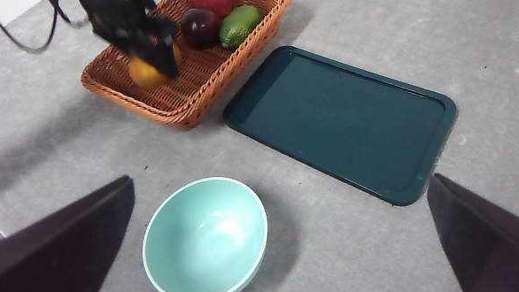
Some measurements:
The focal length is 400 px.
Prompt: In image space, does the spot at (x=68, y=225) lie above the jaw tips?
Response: No.

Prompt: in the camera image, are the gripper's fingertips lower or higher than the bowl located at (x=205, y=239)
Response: Higher.

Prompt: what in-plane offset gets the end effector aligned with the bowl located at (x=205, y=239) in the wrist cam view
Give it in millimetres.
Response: Left by 81 millimeters; down by 228 millimeters.

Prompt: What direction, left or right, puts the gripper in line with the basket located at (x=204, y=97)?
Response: Left.

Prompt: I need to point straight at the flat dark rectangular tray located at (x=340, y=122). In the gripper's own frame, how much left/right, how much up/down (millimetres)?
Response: Right by 75 millimeters; down by 147 millimeters.

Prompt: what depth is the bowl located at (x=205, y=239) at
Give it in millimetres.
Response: 426 millimeters.

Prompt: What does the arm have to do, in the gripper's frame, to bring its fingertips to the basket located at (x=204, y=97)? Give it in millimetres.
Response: Left by 94 millimeters; down by 112 millimeters; forward by 351 millimeters.

